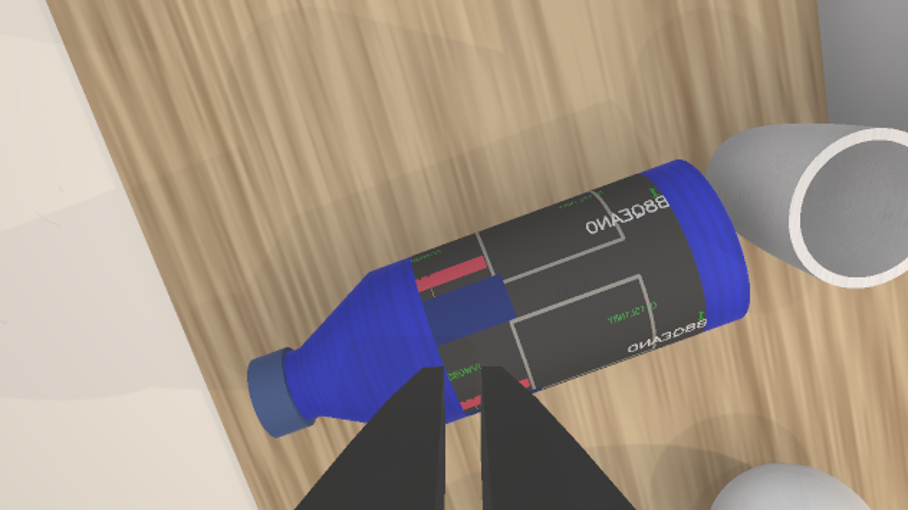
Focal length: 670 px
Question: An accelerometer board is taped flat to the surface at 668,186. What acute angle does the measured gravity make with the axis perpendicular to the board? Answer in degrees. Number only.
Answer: 64

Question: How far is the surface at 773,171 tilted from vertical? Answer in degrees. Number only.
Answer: 1

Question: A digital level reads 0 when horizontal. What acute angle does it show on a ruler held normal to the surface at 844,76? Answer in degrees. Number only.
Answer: 0

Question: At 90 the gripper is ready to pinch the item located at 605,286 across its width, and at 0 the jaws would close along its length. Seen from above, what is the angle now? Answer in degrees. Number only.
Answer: 19

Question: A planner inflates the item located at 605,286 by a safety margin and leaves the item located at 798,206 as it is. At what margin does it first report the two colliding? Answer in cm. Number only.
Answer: 1.2

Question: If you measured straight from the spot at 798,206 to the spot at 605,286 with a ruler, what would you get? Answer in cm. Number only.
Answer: 6.1

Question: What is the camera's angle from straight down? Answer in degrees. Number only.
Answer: 15

